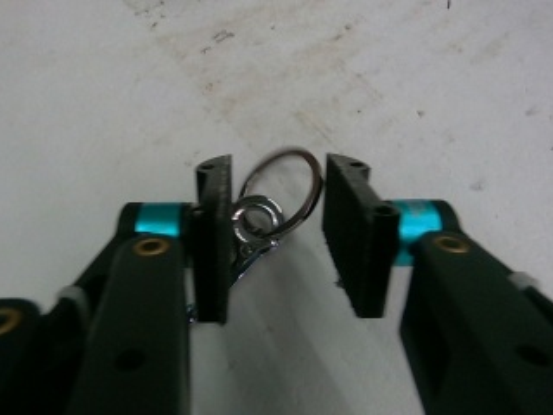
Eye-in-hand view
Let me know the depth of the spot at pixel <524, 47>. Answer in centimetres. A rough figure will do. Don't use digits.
fifteen centimetres

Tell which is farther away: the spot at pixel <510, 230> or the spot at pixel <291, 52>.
the spot at pixel <291, 52>

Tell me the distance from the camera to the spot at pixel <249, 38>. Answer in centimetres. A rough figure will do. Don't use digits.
fifteen centimetres

